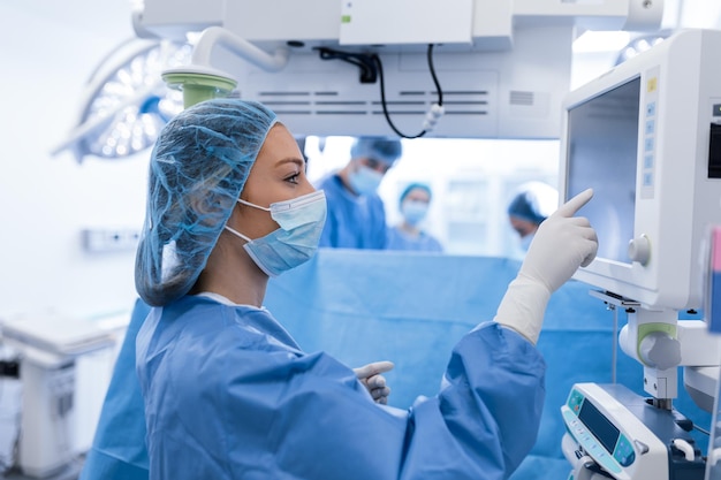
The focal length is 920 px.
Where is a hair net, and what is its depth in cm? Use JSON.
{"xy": [195, 191], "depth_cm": 118.7}
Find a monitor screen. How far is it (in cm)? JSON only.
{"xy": [606, 165], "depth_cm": 124.0}
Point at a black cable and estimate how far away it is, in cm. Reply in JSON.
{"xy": [384, 91], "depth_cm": 153.3}
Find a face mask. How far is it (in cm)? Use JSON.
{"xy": [288, 234], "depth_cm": 123.2}
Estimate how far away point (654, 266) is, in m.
1.07
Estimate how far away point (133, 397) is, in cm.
164.1
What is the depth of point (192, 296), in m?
1.22
